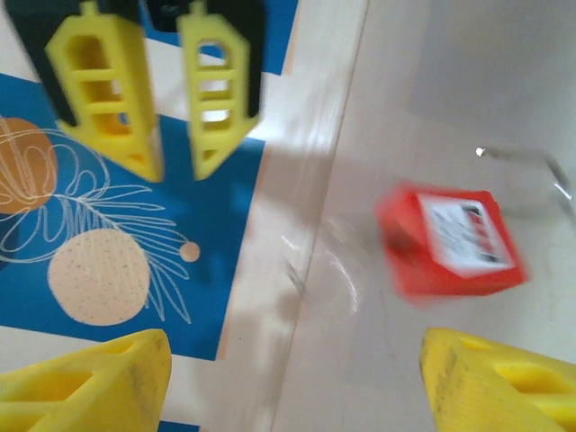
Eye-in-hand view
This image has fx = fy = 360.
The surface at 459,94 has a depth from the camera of 28.4 centimetres.
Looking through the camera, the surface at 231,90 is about 11.8 centimetres away.
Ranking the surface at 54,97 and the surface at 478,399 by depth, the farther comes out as the surface at 54,97.
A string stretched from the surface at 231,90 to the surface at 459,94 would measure 23.5 centimetres.
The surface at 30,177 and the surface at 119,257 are 19.6 centimetres apart.
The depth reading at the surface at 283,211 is 65.7 centimetres.
